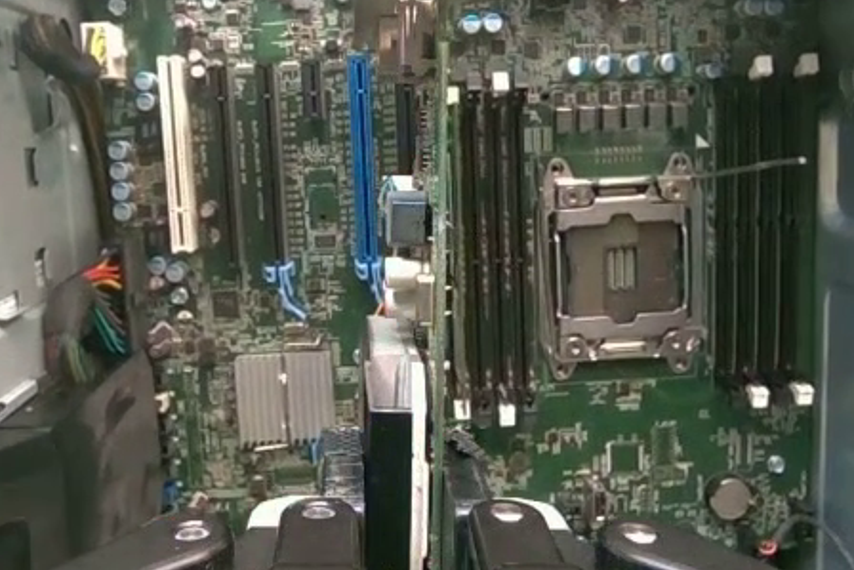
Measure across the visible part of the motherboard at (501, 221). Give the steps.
Real size ≈ 31.0 cm
Opposite edges: (134, 230), (813, 215)
Size in the image = sqrt((813 - 134)^2 + (230 - 215)^2) = 679 px
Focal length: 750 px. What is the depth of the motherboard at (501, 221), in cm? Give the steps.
Distance from the camera = focal length * real size / size in the image = 750 * 31.0 / 679 = 34.2 cm
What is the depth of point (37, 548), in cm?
22.9
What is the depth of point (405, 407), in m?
0.127
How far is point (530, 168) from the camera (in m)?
0.340
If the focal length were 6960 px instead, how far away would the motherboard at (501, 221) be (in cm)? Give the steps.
Distance from the camera = focal length * real size / size in the image = 6960 * 31.0 / 679 = 317.8 cm
